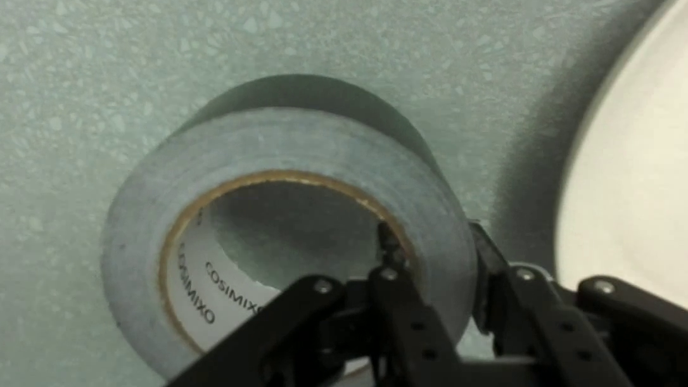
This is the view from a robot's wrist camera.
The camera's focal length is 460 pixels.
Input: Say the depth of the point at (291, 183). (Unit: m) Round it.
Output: 0.21 m
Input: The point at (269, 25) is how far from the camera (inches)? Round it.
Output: 7 in
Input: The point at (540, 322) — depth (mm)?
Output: 98 mm
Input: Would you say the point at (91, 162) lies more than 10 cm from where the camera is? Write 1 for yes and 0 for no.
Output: 1
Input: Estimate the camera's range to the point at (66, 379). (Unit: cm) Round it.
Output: 27 cm
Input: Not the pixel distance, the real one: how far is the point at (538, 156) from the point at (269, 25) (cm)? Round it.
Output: 13 cm
